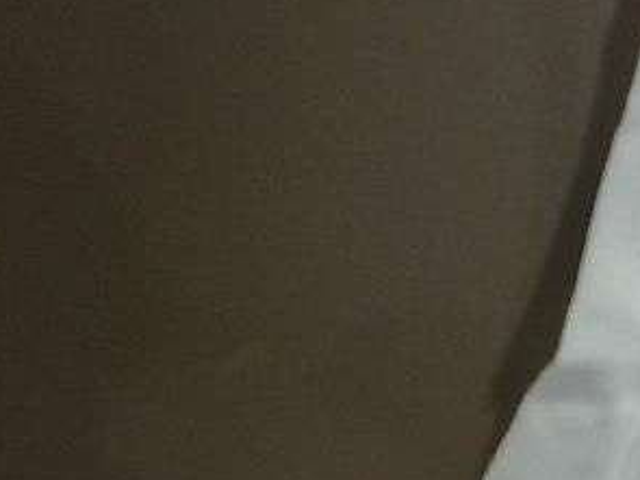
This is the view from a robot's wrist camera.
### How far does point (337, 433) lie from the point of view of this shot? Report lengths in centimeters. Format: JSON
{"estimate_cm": 15.2}

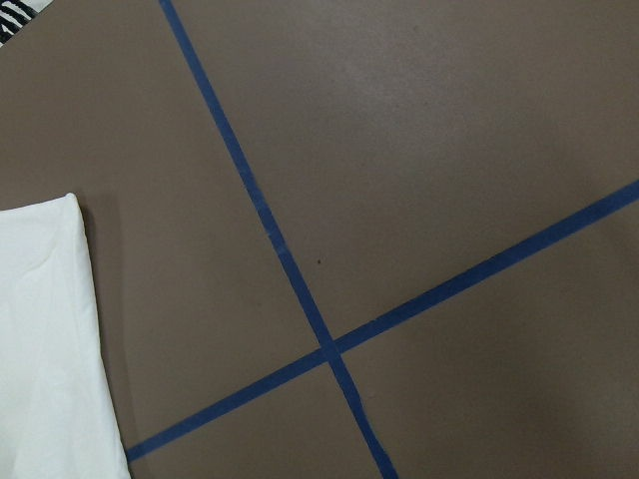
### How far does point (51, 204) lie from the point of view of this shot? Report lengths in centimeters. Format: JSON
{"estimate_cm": 40.5}

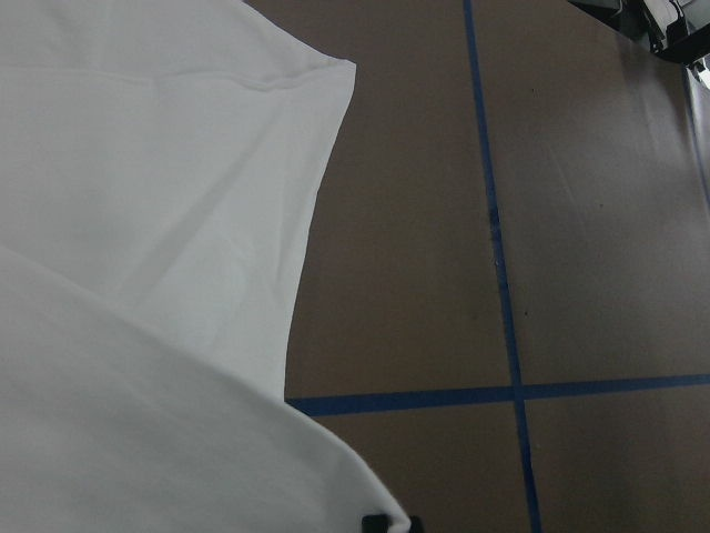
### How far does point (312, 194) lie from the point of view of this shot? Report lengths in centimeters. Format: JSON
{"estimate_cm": 29.8}

